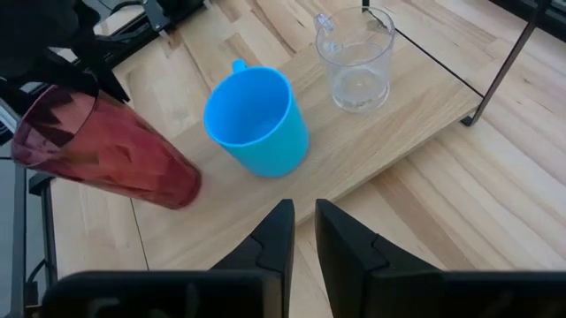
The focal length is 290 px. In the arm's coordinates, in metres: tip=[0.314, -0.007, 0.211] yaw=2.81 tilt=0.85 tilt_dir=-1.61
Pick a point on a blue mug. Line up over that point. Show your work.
Blue mug: pixel (254, 123)
Where the gripper would land: (359, 267)
Error right in the image ≈ -0.099 m
Error up in the image ≈ 0.156 m
Image right, in the arm's axes = (cos(yaw), sin(yaw)) = (cos(2.81), sin(2.81)) = (-0.946, 0.326)
Image up, in the arm's axes = (-sin(yaw), cos(yaw)) = (-0.326, -0.946)
Move = error right × image right + error up × image up = -0.099 × (-0.946, 0.326) + 0.156 × (-0.326, -0.946) = (0.043, -0.180) m
New position = tip + move = (0.314, -0.007) + (0.043, -0.180) = (0.357, -0.187) m
Distance to move = √(0.043² + (-0.180)²) = 0.185 m
Lined up before moving (within 0.02 m)? 0.185 ≥ 0.02, so no
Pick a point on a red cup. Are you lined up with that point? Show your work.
Red cup: pixel (85, 140)
Where the gripper would land: (359, 267)
Error right in the image ≈ -0.181 m
Error up in the image ≈ 0.077 m
Image right, in the arm's axes = (cos(yaw), sin(yaw)) = (cos(2.81), sin(2.81)) = (-0.946, 0.326)
Image up, in the arm's axes = (-sin(yaw), cos(yaw)) = (-0.326, -0.946)
Move = error right × image right + error up × image up = -0.181 × (-0.946, 0.326) + 0.077 × (-0.326, -0.946) = (0.146, -0.132) m
New position = tip + move = (0.314, -0.007) + (0.146, -0.132) = (0.460, -0.139) m
Distance to move = √(0.146² + (-0.132)²) = 0.197 m
Lined up (within 0.02 m)? 0.197 ≥ 0.02, so no
